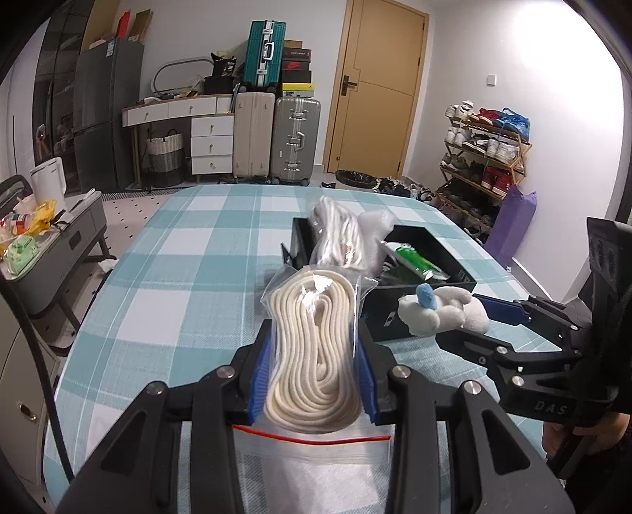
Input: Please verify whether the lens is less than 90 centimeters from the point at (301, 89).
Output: no
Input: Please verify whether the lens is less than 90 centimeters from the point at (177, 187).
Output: no
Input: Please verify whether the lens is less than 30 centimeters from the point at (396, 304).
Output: yes
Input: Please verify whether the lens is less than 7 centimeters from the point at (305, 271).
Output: no
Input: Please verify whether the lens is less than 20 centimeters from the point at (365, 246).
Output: no
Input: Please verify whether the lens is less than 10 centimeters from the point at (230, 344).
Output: no
